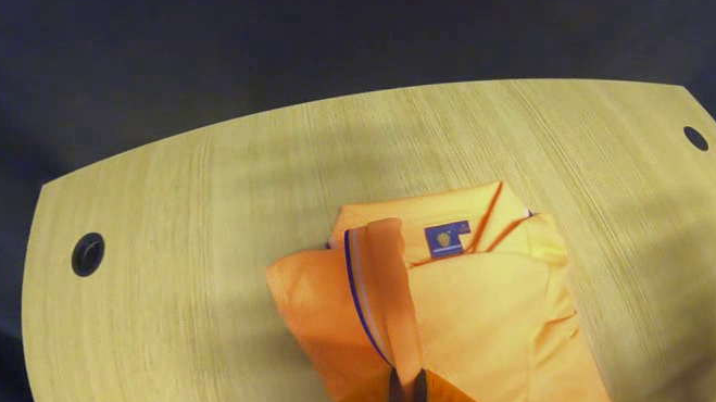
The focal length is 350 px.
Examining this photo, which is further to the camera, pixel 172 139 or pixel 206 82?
pixel 172 139

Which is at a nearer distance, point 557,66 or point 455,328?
point 455,328

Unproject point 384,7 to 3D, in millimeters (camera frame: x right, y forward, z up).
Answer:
(17, 283, 211)

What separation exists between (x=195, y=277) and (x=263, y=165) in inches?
5.70

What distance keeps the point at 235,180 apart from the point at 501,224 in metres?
0.264

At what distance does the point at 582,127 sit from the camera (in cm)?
36.8

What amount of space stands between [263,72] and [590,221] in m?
0.379

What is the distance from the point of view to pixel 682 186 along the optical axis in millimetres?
309

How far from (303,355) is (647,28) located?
2.000 feet

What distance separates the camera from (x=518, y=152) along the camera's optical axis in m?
0.347

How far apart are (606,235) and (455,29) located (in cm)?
29.0

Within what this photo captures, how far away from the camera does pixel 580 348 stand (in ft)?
0.714

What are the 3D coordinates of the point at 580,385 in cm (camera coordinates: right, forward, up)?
(17.4, 19.7, -16.5)

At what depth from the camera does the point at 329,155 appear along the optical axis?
1.167 ft

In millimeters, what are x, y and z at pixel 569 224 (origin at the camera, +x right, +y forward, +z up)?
(205, 293, -22)

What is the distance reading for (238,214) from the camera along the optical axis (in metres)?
0.324

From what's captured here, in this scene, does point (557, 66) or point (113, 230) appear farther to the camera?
point (557, 66)

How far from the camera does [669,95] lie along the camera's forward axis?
1.379ft

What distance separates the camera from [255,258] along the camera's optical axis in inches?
11.67

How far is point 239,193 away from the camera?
0.337m

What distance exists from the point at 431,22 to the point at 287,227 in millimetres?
271
